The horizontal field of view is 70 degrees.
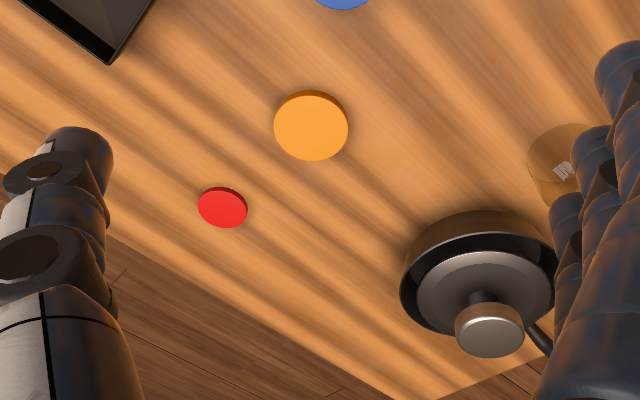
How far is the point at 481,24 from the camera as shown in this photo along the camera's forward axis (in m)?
0.38

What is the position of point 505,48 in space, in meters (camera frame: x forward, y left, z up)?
(0.393, -0.158, 0.129)

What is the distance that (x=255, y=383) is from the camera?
232.3cm

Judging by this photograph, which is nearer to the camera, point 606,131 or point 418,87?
point 606,131

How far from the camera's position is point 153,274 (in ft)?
6.04

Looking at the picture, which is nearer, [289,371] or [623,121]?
[623,121]

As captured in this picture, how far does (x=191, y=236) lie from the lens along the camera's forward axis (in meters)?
0.56

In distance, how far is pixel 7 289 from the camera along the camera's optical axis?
8.3 cm

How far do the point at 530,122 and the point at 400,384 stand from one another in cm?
48.6

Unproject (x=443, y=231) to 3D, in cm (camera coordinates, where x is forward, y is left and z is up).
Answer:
(48.8, -13.1, -3.3)

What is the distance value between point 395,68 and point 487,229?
7.29 inches

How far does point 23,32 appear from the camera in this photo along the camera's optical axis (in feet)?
1.35

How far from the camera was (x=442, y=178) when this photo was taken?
19.00 inches

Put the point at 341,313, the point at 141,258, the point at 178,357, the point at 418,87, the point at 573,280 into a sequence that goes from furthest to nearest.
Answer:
the point at 178,357
the point at 141,258
the point at 341,313
the point at 418,87
the point at 573,280

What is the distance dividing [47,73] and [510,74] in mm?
426

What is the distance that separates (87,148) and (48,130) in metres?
0.41

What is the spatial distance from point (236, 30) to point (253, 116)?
8.3cm

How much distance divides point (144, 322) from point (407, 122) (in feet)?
6.32

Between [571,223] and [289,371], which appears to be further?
[289,371]

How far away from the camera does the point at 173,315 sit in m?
2.00

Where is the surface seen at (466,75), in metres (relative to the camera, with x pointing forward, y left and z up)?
(0.411, -0.130, 0.111)

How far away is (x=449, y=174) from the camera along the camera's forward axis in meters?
0.48

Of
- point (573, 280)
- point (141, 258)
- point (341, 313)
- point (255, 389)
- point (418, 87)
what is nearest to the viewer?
point (573, 280)
